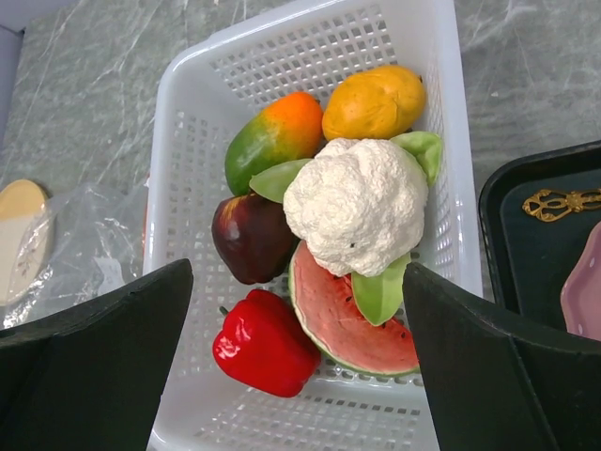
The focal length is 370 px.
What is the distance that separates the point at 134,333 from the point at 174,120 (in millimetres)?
285

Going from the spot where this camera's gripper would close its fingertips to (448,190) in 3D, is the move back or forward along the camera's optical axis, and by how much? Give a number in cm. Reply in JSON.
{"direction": "forward", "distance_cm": 8.0}

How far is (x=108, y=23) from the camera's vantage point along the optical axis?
596mm

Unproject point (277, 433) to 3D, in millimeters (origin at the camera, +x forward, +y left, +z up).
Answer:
(283, 23, -162)

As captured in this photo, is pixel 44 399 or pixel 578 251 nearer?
pixel 44 399

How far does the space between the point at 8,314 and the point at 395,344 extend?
0.641 m

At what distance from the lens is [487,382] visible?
0.078m

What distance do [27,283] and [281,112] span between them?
518 millimetres

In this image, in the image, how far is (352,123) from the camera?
0.306 meters

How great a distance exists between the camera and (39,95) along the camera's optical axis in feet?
2.169

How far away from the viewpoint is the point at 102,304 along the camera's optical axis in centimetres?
9.6

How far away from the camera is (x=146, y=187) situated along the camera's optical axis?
0.495 m

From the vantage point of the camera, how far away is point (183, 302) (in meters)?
0.141

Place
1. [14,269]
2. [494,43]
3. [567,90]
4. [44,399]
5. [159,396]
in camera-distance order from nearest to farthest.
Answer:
[44,399] → [159,396] → [567,90] → [494,43] → [14,269]

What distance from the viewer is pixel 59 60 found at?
648 millimetres

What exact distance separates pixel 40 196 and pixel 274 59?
19.16 inches

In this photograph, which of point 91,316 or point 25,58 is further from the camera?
point 25,58

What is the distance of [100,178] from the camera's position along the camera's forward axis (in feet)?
1.787

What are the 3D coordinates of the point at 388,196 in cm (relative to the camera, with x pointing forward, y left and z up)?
(25.9, -5.6, 1.9)

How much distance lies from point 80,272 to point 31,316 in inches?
5.15

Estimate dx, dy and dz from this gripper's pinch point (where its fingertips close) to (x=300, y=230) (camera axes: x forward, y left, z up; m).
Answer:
(0.158, 0.000, 0.013)

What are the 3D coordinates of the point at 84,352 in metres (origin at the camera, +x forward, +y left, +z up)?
(0.080, 0.049, -0.028)

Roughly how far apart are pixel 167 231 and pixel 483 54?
32.1 cm

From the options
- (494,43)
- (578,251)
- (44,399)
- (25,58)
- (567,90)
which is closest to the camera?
(44,399)

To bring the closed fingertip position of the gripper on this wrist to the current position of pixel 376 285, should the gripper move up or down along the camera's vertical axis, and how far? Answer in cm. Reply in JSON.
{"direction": "down", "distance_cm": 3.0}

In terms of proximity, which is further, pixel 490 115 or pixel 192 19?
pixel 192 19

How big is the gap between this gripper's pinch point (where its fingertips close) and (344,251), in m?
0.131
